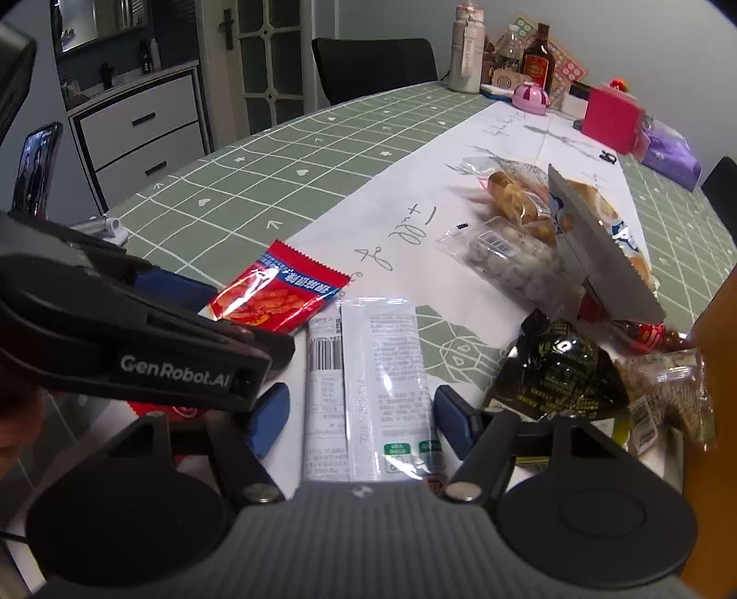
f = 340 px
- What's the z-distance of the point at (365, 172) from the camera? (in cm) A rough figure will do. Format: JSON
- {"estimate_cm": 34}
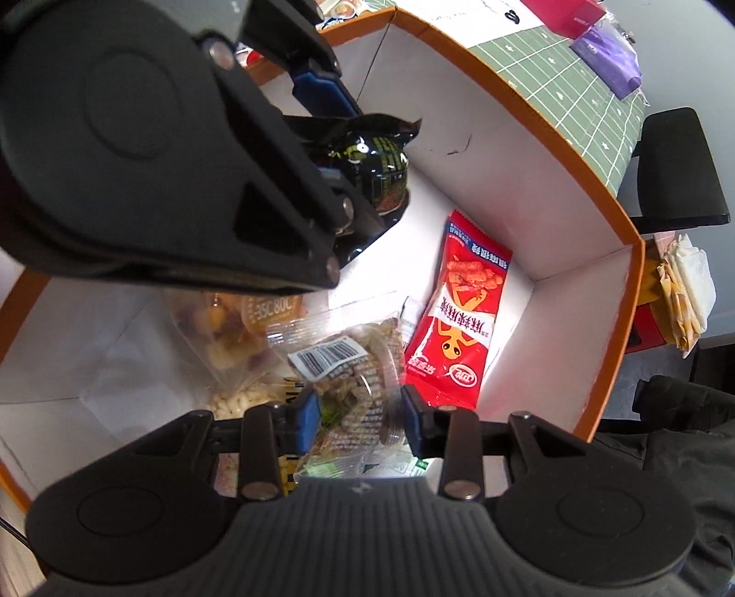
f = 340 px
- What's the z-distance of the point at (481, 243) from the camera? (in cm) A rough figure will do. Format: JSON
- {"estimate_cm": 25}
